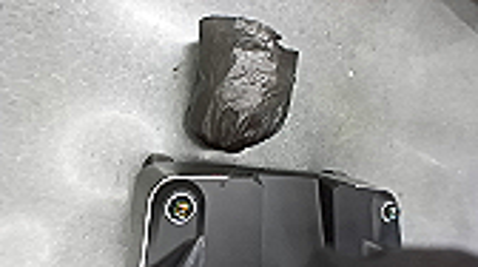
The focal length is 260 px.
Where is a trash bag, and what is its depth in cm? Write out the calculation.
Position in the image: (240, 92)
Edge pixels: (231, 151), (252, 20)
Apparent size = sqrt((252 - 231)**2 + (151 - 20)**2) = 133 px
Real size ~ 33.1 cm
Depth = focal length * real size / apparent size = 260 * 33.1 / 133 = 64.7 cm
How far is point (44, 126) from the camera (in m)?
0.65
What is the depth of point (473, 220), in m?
1.38
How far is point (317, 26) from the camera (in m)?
0.99
